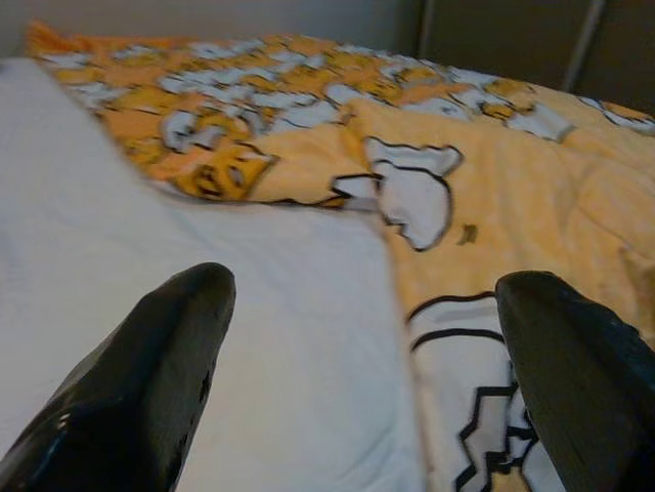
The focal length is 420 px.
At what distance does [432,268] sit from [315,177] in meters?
0.173

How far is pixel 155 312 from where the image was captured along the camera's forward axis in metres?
0.072

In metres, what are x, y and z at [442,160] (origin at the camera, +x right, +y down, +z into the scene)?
(0.124, -0.095, 0.466)

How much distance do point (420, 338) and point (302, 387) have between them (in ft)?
0.312

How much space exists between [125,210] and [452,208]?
34.8 cm

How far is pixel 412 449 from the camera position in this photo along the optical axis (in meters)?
0.272

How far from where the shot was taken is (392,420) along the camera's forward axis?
28.0 cm

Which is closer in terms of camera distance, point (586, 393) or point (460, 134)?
point (586, 393)

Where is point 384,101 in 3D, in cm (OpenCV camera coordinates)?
(9.7, -26.4, 76.5)

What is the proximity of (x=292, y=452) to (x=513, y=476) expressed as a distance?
150 millimetres

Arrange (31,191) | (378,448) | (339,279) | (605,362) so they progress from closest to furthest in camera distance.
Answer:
(605,362), (378,448), (339,279), (31,191)

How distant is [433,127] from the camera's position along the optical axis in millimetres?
510

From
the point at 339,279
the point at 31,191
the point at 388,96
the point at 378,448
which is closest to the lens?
the point at 378,448

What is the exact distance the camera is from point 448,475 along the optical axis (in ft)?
0.870

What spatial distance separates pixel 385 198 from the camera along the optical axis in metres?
0.437

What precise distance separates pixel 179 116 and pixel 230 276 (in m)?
0.640

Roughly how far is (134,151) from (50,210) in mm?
147

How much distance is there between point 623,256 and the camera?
396 millimetres

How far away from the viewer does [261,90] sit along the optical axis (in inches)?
31.52

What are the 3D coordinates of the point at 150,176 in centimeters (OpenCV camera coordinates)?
(-21.5, -8.2, 49.5)

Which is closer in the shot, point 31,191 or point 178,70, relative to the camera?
point 31,191

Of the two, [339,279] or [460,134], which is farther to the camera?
[460,134]

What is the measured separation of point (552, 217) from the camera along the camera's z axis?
40.4 cm
